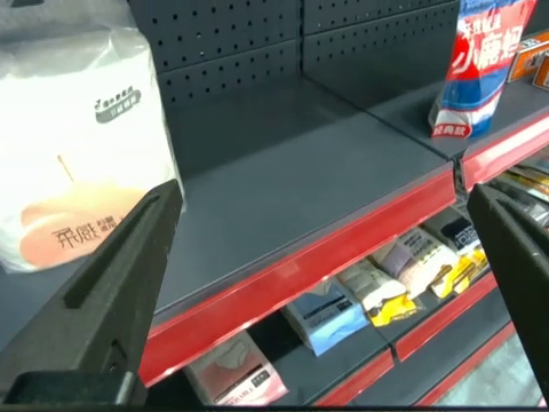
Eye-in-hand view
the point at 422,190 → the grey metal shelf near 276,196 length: 15.5 centimeters
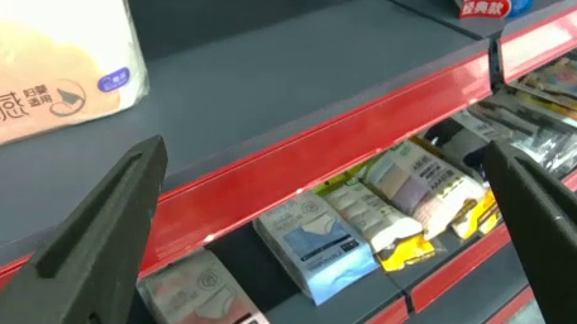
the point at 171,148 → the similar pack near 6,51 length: 10.7 centimeters
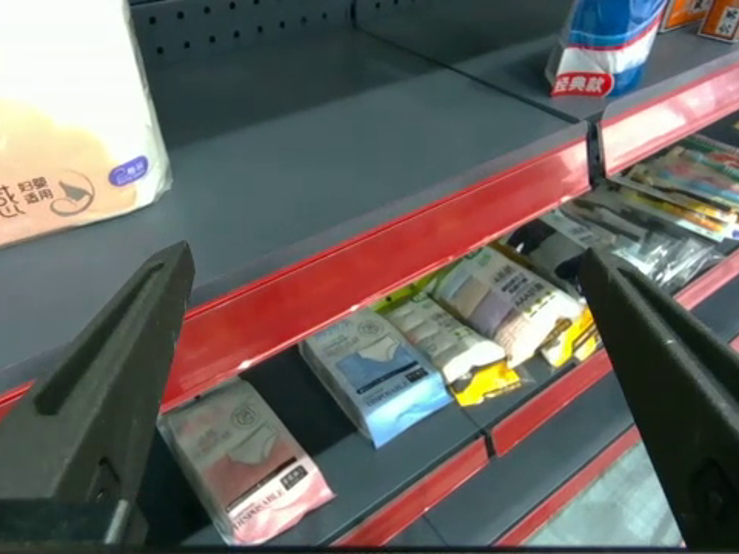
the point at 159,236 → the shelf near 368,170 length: 13.3 centimeters
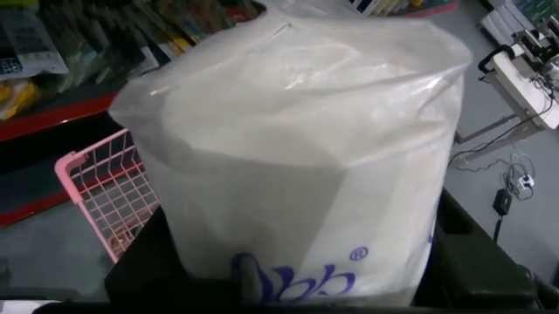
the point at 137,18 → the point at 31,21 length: 25.6 centimeters
